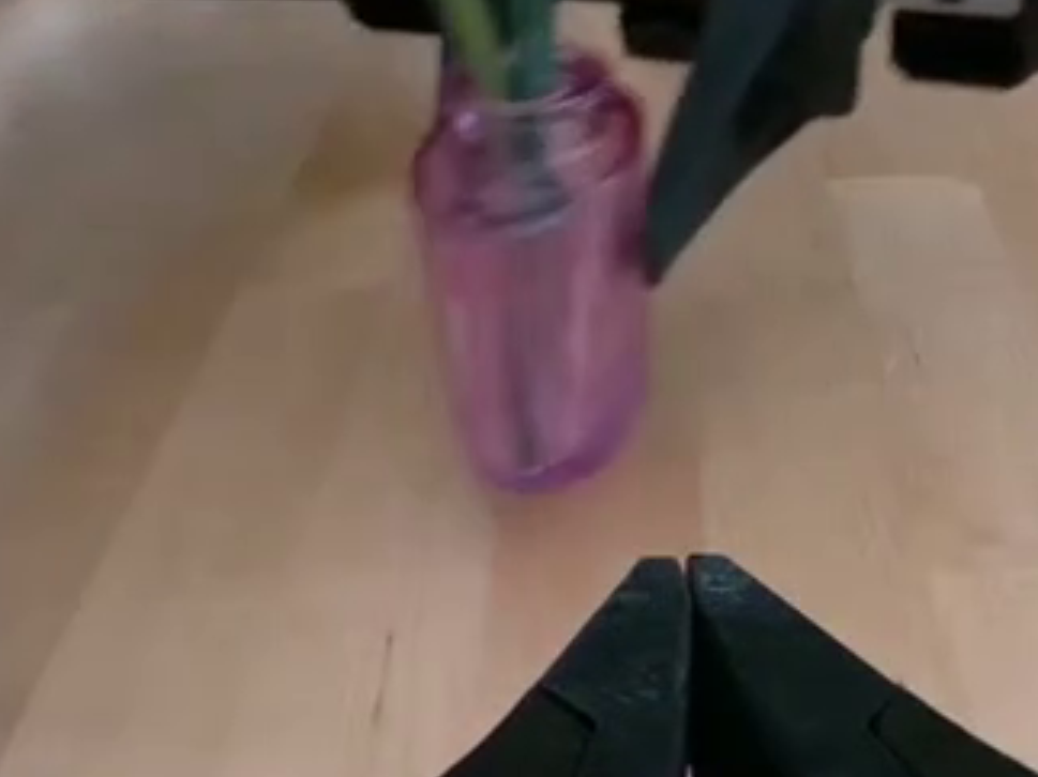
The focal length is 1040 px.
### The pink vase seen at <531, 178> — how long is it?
It's about 8.3 cm long.

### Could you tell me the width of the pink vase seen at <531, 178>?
roughly 4.4 cm

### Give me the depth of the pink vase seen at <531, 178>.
It's roughly 20.1 cm from the lens.

